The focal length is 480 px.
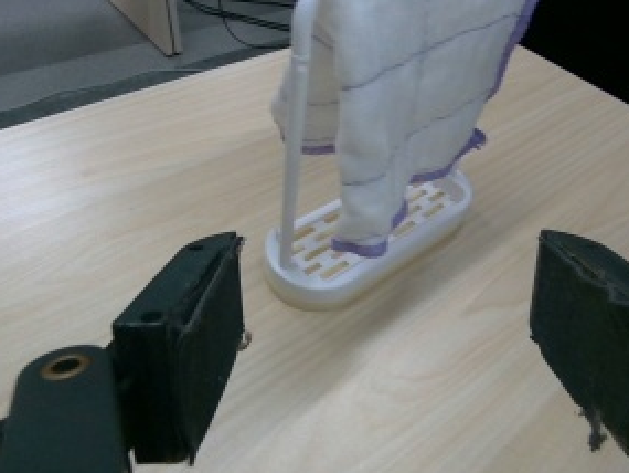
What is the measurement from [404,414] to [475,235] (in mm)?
153

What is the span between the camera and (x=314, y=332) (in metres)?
0.29

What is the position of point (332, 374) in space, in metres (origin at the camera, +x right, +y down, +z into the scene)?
(0.011, 0.079, 0.275)

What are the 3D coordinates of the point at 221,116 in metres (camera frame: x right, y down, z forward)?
(-0.081, -0.107, 0.430)

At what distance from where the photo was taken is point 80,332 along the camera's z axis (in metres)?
0.28

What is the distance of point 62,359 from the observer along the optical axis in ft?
0.22

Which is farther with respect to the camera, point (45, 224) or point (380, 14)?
point (45, 224)

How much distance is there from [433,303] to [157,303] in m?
0.26

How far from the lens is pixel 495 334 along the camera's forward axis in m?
0.30

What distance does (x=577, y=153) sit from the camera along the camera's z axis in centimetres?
43.2

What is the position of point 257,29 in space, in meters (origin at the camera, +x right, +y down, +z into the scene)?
(-0.220, -0.804, 1.869)

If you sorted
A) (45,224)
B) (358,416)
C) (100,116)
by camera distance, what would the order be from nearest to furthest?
1. (358,416)
2. (45,224)
3. (100,116)

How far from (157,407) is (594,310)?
0.225 ft

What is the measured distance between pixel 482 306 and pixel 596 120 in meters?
0.29

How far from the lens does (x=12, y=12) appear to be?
1812mm

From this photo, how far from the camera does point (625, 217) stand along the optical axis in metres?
0.38

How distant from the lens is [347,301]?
0.30 meters

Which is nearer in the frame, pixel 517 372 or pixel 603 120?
pixel 517 372

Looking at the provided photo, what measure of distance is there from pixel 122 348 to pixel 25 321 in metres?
0.26

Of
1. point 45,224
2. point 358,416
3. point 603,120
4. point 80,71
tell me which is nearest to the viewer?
point 358,416

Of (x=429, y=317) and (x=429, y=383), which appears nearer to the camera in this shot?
(x=429, y=383)

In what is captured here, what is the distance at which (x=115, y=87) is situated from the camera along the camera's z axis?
1549 mm
